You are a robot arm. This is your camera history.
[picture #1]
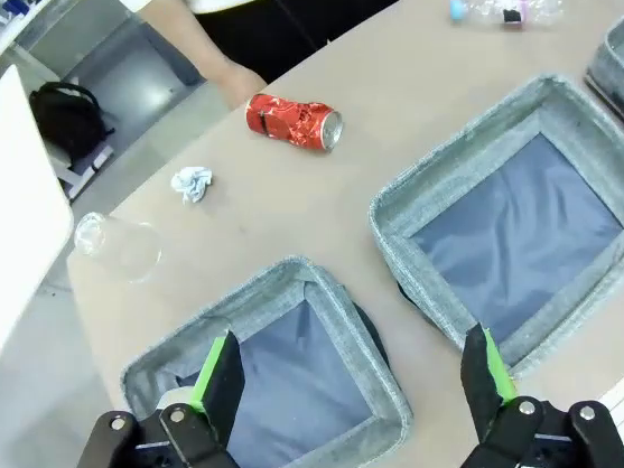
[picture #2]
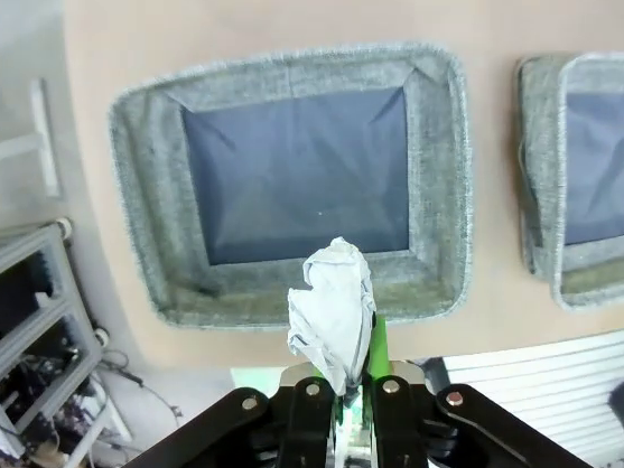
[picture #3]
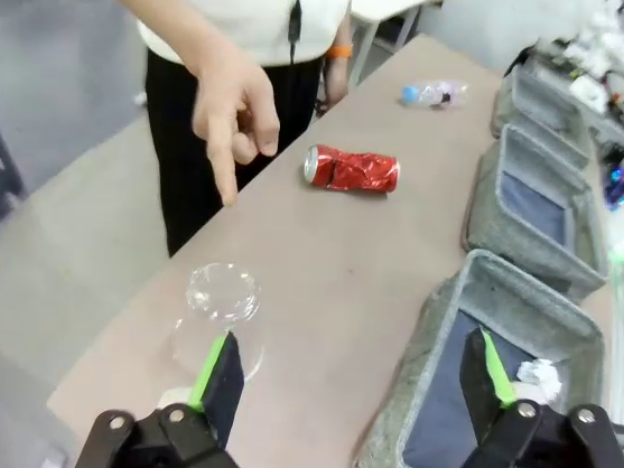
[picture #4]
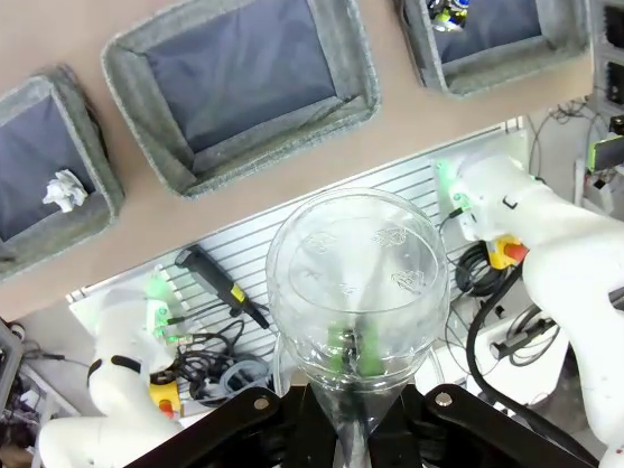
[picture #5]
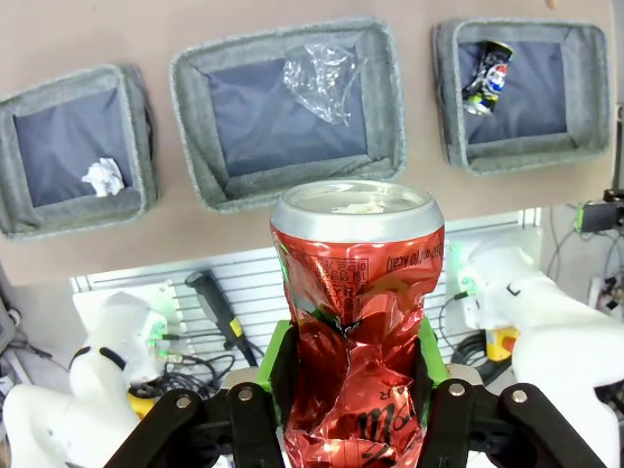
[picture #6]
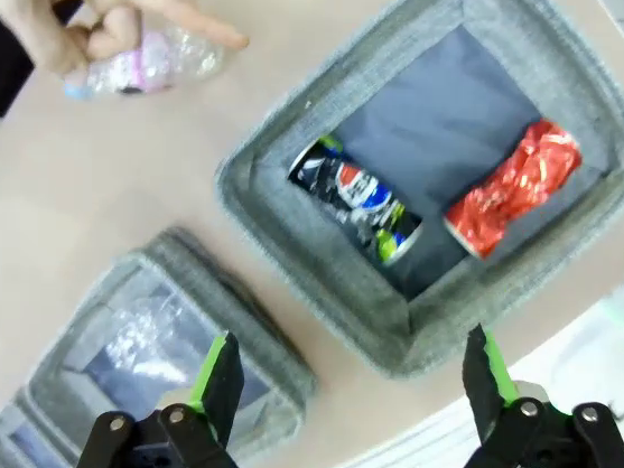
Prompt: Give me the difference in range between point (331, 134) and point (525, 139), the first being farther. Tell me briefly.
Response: About 5.2 cm.

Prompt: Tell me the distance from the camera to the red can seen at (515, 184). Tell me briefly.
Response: Maybe 28.6 cm.

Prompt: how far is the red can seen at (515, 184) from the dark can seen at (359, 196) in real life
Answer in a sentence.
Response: My estimate is 12.4 cm.

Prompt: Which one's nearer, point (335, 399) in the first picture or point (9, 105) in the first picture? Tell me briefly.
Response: Going with point (335, 399) in the first picture.

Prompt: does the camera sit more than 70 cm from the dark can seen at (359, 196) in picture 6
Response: no

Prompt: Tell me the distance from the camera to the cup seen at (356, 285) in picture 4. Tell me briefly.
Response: Estimated at 11.3 cm.

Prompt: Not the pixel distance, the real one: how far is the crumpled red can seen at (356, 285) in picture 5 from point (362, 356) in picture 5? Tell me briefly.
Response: Estimated: 2.4 cm.

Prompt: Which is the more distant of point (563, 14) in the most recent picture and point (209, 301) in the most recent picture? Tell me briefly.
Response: Looks like point (209, 301) in the most recent picture.

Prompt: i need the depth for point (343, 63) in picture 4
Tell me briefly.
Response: Looks like 50.3 cm.

